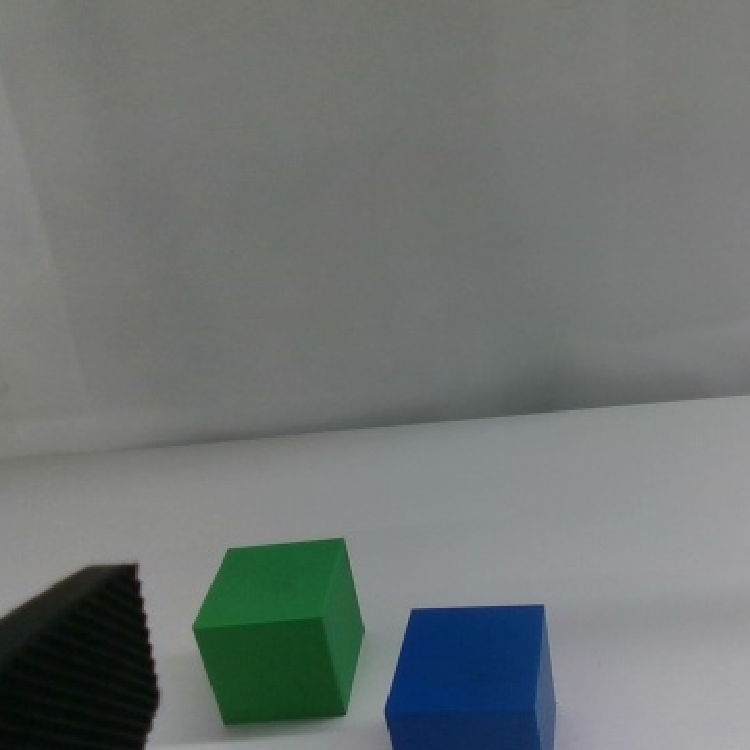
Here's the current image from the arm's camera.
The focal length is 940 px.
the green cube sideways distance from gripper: Left 9.4cm.
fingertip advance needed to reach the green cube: 20.0cm.
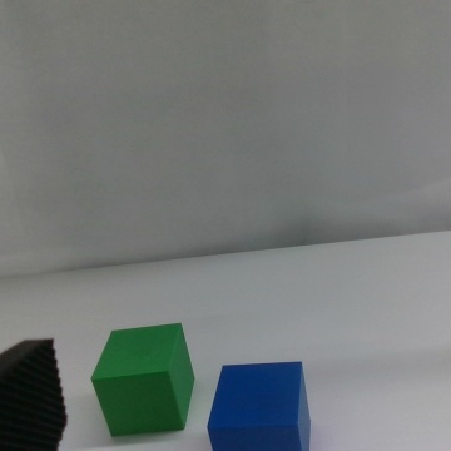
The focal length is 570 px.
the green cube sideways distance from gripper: Left 9.2cm.
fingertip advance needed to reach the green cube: 20.1cm.
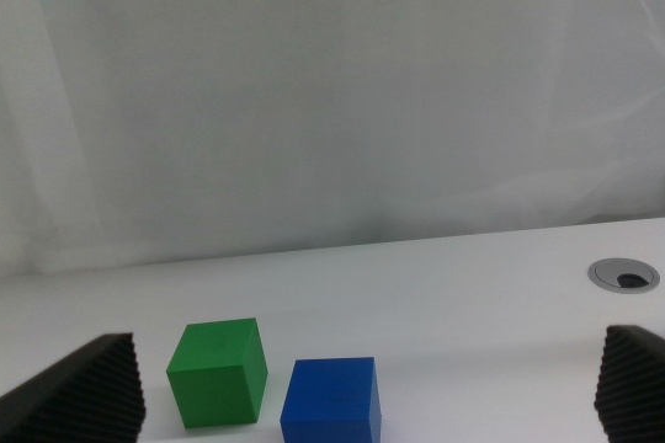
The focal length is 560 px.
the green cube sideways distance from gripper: Left 9.4cm.
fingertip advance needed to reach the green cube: 20.1cm.
